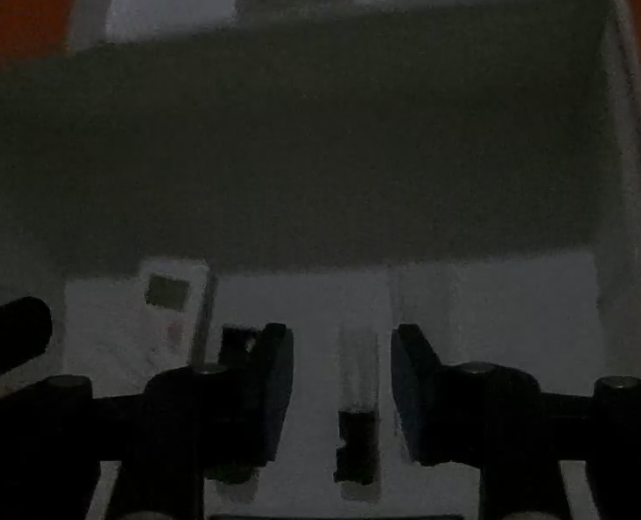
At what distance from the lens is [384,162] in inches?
15.29

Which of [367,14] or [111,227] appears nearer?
[367,14]

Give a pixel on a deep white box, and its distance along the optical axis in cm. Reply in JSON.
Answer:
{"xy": [273, 140], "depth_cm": 40.9}

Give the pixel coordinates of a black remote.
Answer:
[240, 342]

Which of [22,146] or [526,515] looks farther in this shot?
[22,146]

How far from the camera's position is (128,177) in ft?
1.418

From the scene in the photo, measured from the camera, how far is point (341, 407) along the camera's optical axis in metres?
0.371

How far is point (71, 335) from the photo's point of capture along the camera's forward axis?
425 mm

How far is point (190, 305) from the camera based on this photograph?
392 millimetres

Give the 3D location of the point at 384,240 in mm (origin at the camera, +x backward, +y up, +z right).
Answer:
(-382, 11, 37)

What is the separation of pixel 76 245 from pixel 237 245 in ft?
0.398

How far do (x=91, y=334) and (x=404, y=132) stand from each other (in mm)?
242

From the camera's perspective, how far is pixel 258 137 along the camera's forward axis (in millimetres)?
412

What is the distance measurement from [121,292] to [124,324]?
0.82 inches

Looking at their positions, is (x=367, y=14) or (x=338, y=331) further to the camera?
(x=338, y=331)

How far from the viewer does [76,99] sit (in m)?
0.360

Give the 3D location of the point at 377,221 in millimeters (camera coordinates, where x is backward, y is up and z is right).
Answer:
(-384, 22, 33)

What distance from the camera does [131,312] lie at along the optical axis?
1.367 feet

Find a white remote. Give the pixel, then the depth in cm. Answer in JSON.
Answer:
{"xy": [172, 311], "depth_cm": 39.4}

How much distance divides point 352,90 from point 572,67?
4.86 inches
